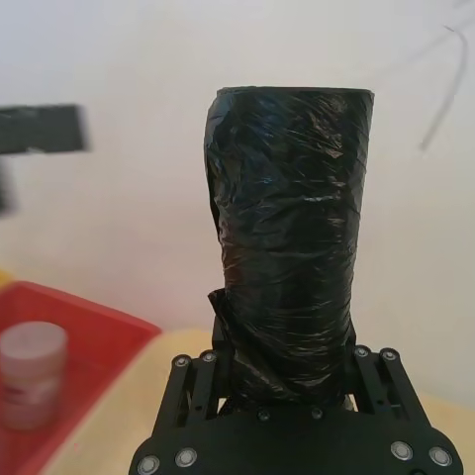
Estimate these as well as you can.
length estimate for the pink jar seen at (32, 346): 9.1 cm.
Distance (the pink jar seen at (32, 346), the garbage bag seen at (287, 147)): 31.5 cm.
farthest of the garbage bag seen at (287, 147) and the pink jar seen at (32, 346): The pink jar.
